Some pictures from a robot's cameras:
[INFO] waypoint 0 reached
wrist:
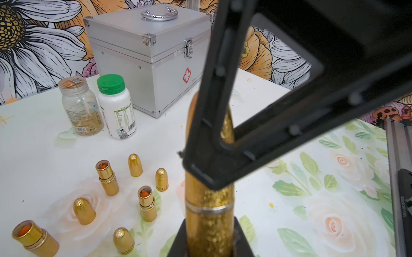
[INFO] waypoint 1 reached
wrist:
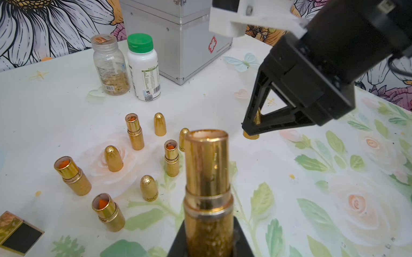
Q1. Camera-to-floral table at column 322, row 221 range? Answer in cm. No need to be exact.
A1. It's roughly 24 cm from the lens.

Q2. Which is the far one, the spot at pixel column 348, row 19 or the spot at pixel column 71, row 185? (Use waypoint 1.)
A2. The spot at pixel column 71, row 185 is more distant.

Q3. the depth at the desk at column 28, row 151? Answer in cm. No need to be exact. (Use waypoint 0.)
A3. Approximately 32 cm.

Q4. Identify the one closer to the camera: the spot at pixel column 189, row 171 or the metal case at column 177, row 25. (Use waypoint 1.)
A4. Pretty sure it's the spot at pixel column 189, row 171.

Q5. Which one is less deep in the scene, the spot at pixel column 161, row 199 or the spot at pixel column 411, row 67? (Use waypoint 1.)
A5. The spot at pixel column 161, row 199, by the look of it.

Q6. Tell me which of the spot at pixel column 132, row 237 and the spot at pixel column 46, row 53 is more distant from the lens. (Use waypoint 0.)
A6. That's the spot at pixel column 46, row 53.

